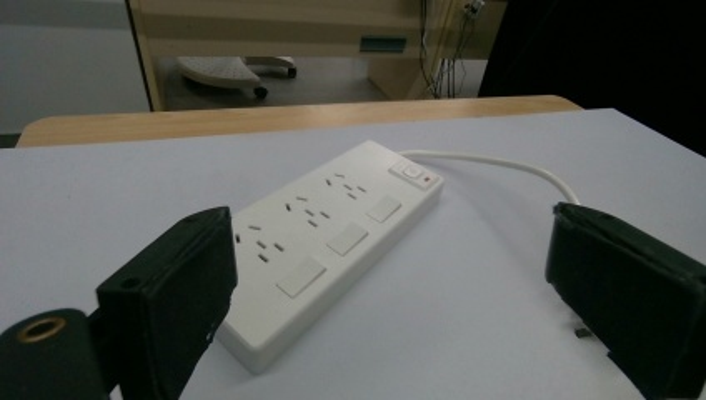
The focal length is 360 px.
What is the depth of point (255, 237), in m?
0.232
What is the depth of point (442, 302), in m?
0.246
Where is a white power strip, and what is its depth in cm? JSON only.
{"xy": [315, 234], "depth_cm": 24.3}
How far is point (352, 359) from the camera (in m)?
0.206
